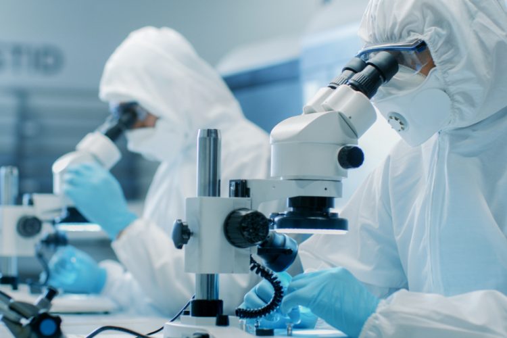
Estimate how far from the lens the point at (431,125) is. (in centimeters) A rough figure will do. 177 centimeters
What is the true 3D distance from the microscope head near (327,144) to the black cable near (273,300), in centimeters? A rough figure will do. 26 centimeters
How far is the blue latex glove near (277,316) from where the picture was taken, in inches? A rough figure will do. 69 inches
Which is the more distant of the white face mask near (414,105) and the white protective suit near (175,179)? the white protective suit
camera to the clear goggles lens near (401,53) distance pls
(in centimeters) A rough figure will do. 174 centimeters
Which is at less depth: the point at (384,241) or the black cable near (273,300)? the black cable near (273,300)
